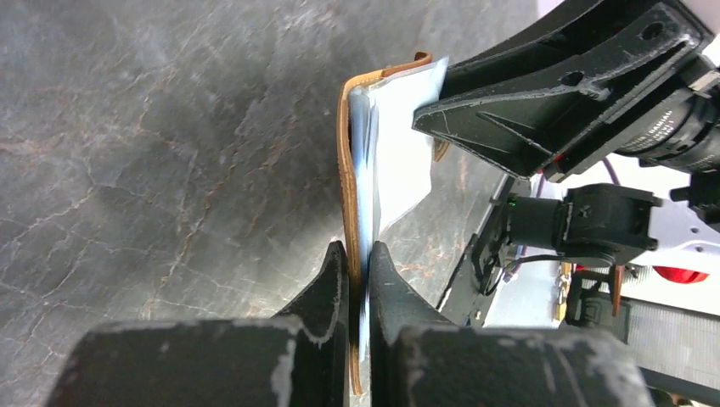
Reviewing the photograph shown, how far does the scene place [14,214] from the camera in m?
0.114

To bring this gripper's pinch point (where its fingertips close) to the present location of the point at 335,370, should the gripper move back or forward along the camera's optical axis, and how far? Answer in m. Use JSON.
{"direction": "back", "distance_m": 0.101}

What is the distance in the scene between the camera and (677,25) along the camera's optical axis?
14.8 centimetres

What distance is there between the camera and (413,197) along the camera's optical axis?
21.8cm

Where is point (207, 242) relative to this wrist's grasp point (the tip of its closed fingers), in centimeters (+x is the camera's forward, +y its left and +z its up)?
(1.6, 6.9, 0.1)

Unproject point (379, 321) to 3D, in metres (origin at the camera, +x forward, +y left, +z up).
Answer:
(0.073, -0.003, -0.023)

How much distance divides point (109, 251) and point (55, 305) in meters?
0.023

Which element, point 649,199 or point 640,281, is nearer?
point 649,199

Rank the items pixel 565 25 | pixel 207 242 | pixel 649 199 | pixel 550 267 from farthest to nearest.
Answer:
1. pixel 550 267
2. pixel 649 199
3. pixel 565 25
4. pixel 207 242

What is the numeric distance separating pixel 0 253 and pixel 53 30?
72 millimetres

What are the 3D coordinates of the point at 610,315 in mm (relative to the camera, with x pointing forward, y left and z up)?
(3298, -2221, -1003)

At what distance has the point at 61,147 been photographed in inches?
4.76

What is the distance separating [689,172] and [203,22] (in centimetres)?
30.7

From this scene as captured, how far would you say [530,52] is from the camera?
19.7 cm

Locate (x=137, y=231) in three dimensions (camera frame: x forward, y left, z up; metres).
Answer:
(0.141, 0.089, -0.011)

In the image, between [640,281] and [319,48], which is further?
[640,281]

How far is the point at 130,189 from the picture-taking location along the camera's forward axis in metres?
0.138

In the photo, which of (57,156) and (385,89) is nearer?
(57,156)

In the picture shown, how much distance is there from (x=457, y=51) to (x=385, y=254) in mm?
278

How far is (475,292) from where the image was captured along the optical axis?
42.4 cm

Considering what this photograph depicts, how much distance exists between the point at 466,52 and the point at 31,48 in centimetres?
33.0

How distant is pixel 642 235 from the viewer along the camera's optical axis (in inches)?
14.25

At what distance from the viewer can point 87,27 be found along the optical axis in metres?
0.123

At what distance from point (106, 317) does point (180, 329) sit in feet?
0.437

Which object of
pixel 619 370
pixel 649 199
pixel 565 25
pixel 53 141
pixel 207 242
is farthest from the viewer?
pixel 649 199

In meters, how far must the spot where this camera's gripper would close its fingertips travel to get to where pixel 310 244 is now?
0.072

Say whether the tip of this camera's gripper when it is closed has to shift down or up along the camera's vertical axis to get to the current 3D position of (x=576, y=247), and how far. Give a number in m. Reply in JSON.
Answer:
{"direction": "down", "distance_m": 0.028}
